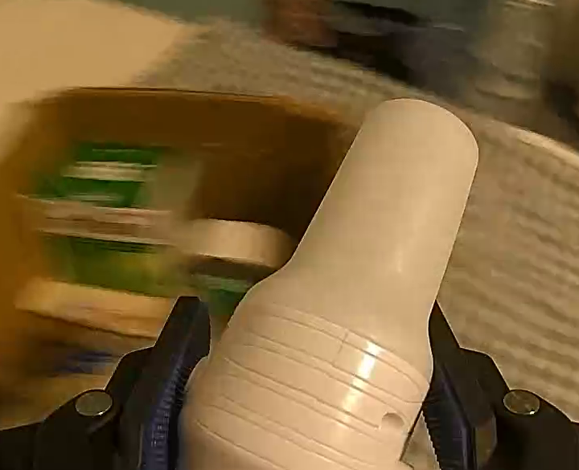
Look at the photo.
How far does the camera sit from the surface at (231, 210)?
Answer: About 14.3 in.
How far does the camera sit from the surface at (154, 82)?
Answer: About 21.6 in.
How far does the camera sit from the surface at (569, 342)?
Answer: About 14.1 in.
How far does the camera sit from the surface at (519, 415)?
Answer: About 2.6 in.
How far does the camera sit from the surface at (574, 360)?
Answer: About 13.7 in.
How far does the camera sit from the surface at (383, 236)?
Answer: About 3.5 in.
